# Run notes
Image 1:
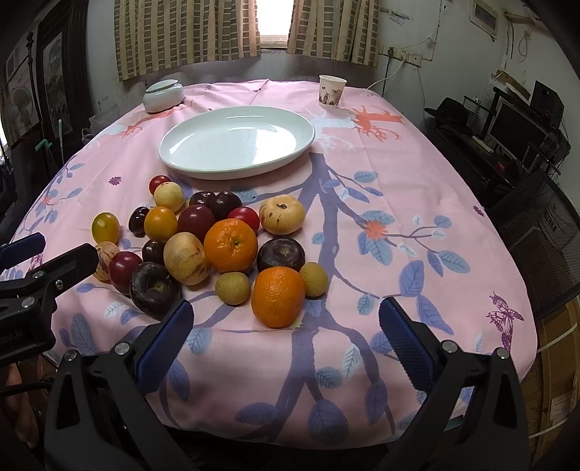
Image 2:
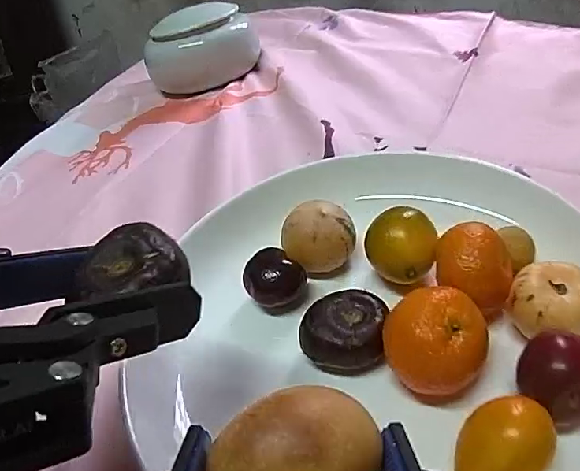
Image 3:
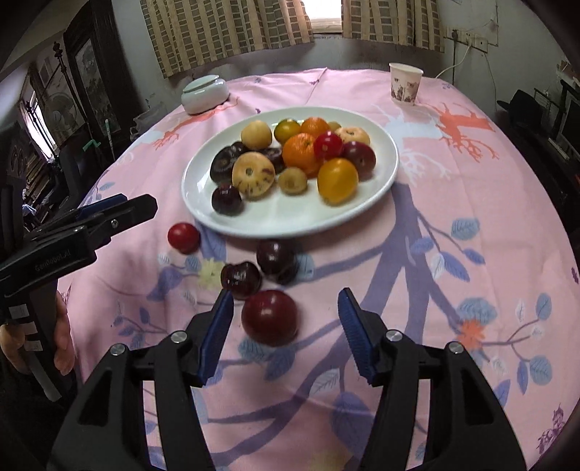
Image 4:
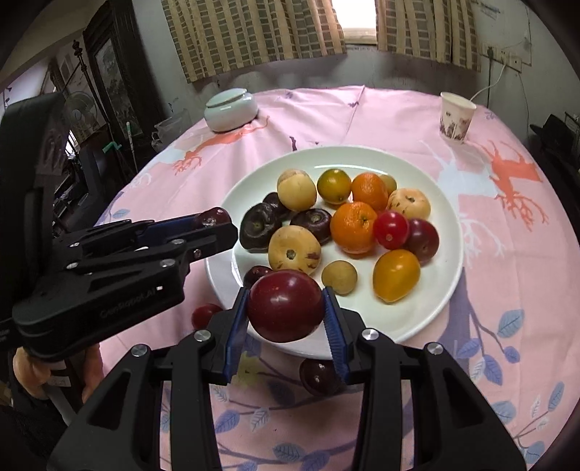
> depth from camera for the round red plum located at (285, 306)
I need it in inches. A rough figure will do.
Approx. 4 in.
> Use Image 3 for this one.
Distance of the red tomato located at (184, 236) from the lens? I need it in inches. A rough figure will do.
Approx. 8 in.
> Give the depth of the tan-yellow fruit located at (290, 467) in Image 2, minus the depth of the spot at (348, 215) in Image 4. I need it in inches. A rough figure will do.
-4 in.
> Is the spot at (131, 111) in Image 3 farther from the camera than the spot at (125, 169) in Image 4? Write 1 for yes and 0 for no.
0
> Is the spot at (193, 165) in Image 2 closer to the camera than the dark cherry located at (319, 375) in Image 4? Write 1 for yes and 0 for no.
0
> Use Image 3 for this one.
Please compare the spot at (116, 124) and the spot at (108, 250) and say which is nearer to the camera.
The spot at (108, 250).
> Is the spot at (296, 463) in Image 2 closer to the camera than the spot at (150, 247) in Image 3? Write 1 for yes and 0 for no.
1
